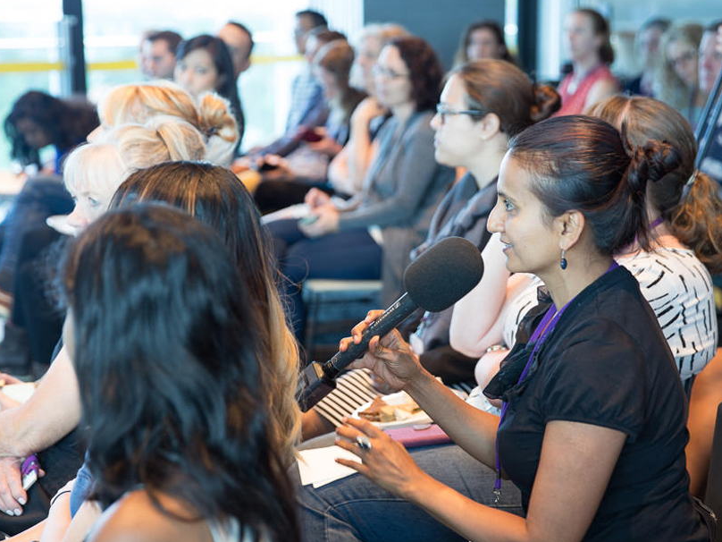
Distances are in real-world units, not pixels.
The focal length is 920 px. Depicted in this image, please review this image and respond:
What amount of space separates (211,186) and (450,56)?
6.32 meters

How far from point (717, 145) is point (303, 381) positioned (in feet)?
9.11

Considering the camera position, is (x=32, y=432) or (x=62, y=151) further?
(x=62, y=151)

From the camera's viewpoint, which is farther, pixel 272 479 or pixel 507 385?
pixel 507 385

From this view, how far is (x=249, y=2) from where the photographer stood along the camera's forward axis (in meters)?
7.44

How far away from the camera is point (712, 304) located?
1840 millimetres

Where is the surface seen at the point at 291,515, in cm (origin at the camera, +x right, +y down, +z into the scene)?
(-8, 27, 102)

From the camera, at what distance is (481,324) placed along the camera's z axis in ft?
7.01

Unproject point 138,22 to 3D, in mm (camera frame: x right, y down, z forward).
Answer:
(-1720, -1921, 7095)

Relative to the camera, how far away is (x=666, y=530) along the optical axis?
54.5 inches

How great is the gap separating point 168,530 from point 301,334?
3.15m

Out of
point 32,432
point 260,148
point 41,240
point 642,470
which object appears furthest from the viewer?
point 260,148

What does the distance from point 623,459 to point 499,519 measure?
20 centimetres

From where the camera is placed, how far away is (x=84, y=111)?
4153 mm

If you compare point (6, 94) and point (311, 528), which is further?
point (6, 94)

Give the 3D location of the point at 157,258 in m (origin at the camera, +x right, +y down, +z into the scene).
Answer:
(-0.20, -0.01, 0.92)

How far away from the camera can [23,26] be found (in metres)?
6.39

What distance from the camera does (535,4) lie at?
301 inches

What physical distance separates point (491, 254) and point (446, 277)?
0.74m

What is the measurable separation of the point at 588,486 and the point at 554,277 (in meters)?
0.35

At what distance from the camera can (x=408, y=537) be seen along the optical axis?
1766mm

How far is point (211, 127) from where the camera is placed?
2742mm

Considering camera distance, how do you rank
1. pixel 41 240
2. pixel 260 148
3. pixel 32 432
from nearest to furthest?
pixel 32 432, pixel 41 240, pixel 260 148
